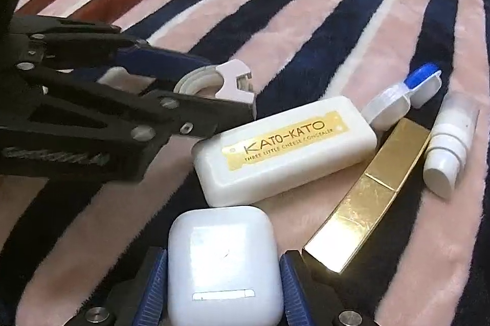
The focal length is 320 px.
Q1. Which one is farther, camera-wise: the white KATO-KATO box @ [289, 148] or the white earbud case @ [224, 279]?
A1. the white KATO-KATO box

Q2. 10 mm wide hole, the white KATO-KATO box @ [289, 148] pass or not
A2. no

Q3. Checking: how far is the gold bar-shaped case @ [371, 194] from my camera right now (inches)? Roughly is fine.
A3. ~5 in

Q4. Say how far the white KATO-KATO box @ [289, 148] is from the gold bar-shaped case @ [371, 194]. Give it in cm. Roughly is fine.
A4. ~4 cm

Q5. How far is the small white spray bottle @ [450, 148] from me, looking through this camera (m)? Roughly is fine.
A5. ~0.12 m

